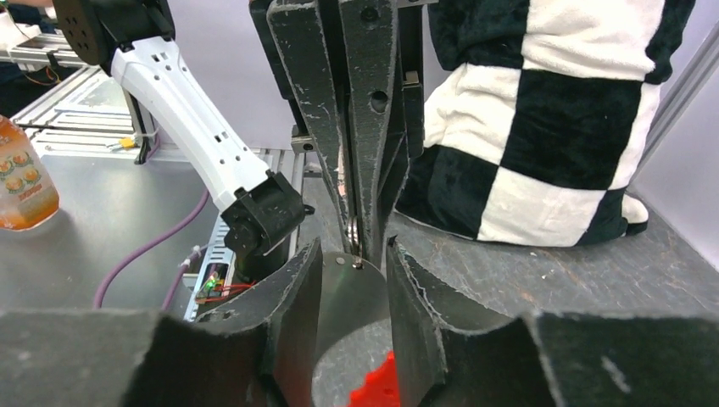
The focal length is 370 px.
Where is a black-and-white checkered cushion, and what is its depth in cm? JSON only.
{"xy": [540, 109], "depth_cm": 48.3}
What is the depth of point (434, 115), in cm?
57.6
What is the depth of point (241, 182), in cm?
40.3
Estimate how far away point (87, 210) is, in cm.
56.1
